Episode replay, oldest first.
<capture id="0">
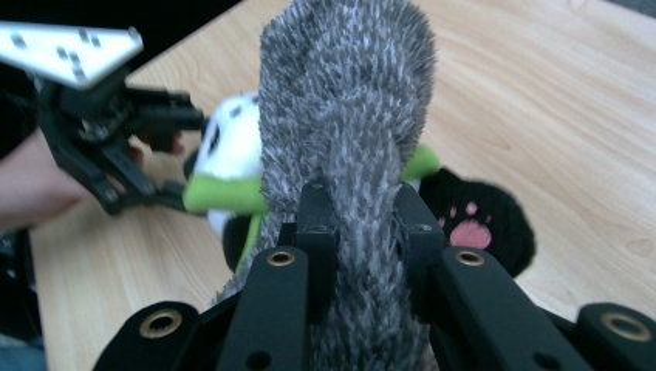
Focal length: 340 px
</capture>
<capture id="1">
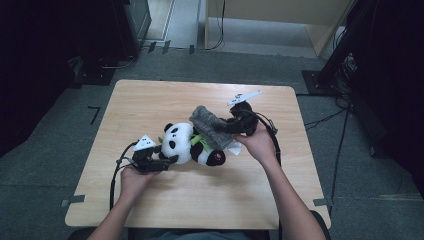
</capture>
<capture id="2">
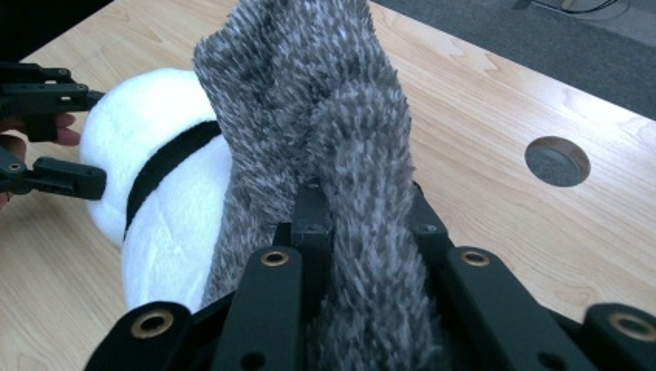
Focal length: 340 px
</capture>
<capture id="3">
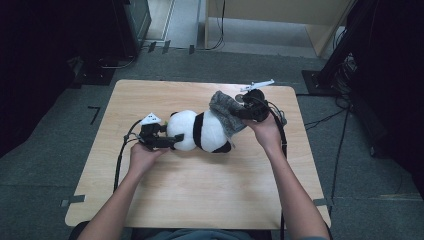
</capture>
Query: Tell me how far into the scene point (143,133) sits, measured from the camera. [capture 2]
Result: Approximately 199 millimetres.
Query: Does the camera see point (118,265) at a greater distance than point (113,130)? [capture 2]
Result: Yes.
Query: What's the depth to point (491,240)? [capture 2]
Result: Approximately 255 millimetres.
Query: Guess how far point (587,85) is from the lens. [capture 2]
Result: Approximately 1104 millimetres.
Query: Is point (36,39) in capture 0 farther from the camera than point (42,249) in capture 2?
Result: No.
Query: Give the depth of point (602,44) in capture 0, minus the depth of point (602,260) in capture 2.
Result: 56 millimetres.
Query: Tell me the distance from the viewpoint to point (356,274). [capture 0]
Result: Approximately 75 millimetres.
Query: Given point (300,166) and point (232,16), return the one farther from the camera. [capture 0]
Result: Point (232,16).
